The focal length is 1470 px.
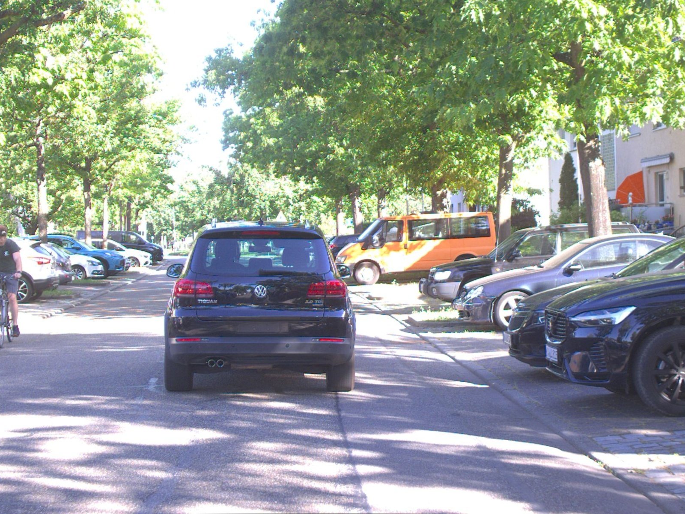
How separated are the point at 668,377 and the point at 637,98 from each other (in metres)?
13.5

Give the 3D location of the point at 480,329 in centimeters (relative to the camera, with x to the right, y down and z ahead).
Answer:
(215, 112, 2291)

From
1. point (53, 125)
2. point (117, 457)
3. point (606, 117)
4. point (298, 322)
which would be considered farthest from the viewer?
point (53, 125)

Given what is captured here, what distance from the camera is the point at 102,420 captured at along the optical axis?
12238mm

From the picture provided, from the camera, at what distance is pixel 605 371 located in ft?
39.1

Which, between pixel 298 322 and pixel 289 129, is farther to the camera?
pixel 289 129

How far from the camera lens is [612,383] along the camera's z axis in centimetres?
1192

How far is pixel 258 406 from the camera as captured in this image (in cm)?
1309

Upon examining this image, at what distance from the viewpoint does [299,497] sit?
28.2 feet

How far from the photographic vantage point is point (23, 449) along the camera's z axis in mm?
10599

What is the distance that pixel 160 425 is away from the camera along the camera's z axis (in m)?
11.8

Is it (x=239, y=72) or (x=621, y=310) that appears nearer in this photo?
(x=621, y=310)

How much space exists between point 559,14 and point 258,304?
1102 cm

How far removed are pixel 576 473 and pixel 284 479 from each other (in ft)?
6.42

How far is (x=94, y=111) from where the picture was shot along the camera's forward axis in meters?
43.9

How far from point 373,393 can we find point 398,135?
32.5 meters

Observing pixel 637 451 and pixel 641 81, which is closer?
pixel 637 451

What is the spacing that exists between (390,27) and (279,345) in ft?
62.8

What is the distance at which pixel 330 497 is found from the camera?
8.59 m

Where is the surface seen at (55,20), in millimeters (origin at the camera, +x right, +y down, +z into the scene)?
(-6389, -5221, 32484)

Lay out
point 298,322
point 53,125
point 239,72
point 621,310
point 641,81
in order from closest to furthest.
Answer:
point 621,310, point 298,322, point 641,81, point 239,72, point 53,125

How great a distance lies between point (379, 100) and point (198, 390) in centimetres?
2887

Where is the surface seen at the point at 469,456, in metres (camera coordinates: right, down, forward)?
(0.89, 1.39, 10.32)
